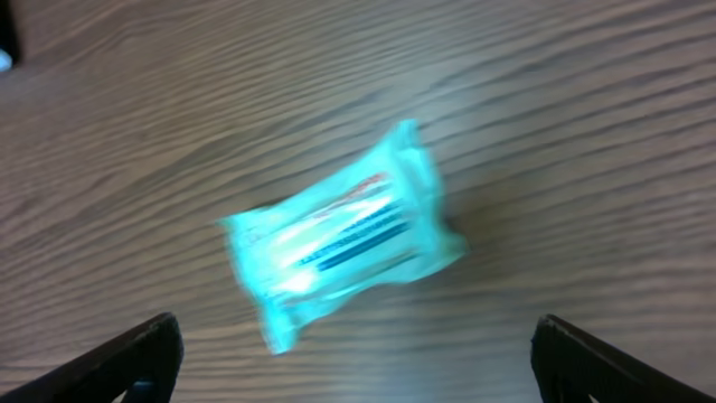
Taken left-right from the claw, the teal wipes packet near (351,236) is located 0.2 centimeters left.
Along where the gripper points, the separation between its tips and the teal wipes packet near (351,236) is 8.2 centimeters.
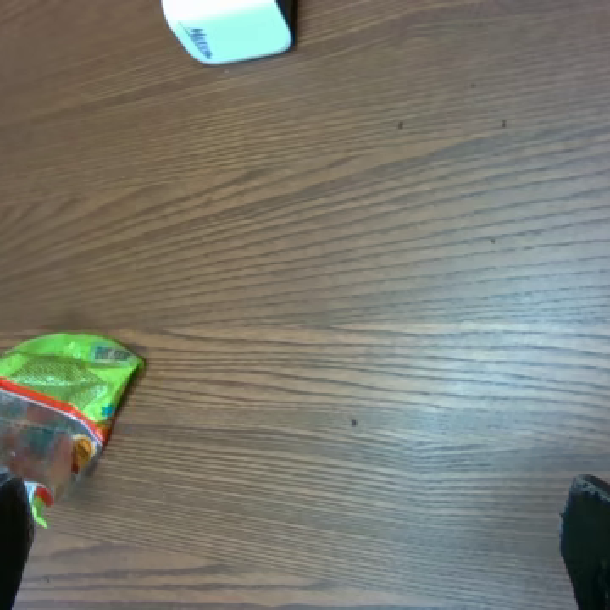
Taken left-right from the claw, the green packet near (29,422) is located 19.3 centimeters left.
Along where the gripper points, the separation between its tips and the green packet near (29,422) is 25.2 centimeters.
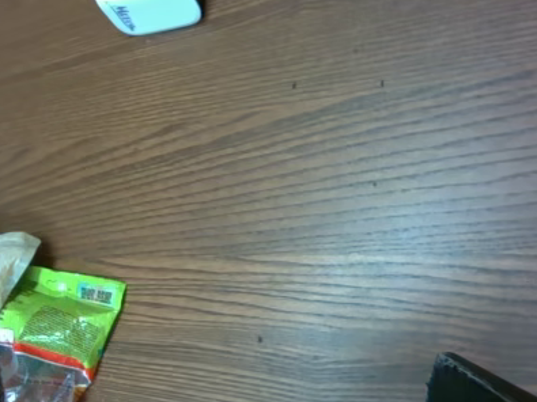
Taken left-right from the claw, the packet near (48,336) is located 14.5 centimeters left.
Along where the gripper points, the separation between its tips and the packet near (48,336) is 23.4 centimeters.
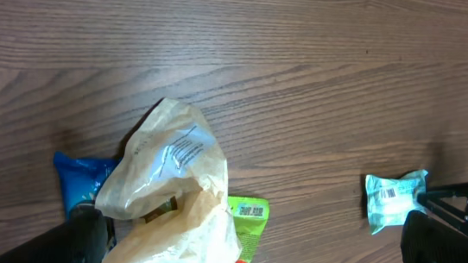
Taken left-right from the claw, the teal wipes packet near (391,193) is located 20.9 centimeters right.
Along where the gripper points, the separation between its tips and the teal wipes packet near (391,193) is 25.6 centimeters.
